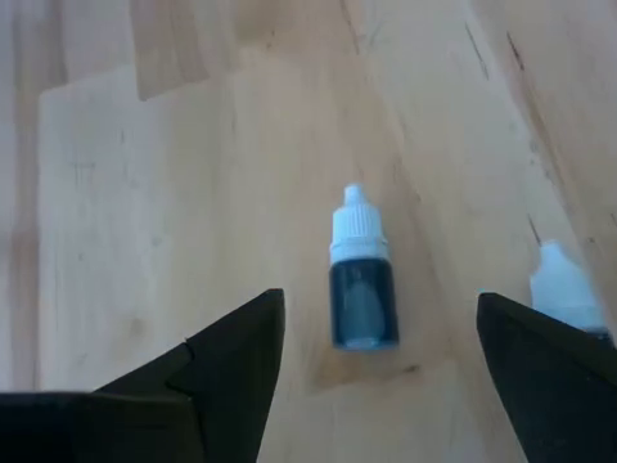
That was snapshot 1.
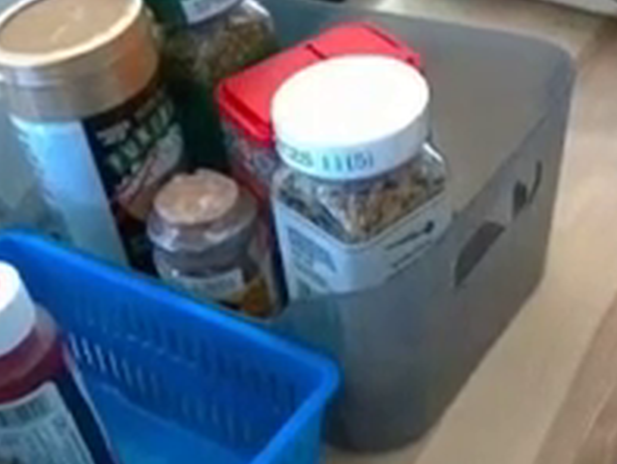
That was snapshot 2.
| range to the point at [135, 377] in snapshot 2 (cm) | 36 |
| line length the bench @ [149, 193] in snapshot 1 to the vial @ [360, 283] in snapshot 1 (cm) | 9 |
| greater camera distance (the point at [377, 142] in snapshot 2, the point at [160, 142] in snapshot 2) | point at [160, 142] in snapshot 2 |
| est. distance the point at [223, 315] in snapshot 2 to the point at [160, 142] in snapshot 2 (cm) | 9 |
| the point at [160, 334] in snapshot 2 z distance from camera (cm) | 33 |
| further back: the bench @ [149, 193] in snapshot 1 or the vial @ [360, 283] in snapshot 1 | bench |
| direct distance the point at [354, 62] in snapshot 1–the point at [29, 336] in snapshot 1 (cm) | 15 |
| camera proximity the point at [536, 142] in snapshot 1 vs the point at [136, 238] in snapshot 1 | point at [536, 142] in snapshot 1 |
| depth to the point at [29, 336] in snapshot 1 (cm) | 15 |
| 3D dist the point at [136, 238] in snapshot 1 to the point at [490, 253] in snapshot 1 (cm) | 12 |
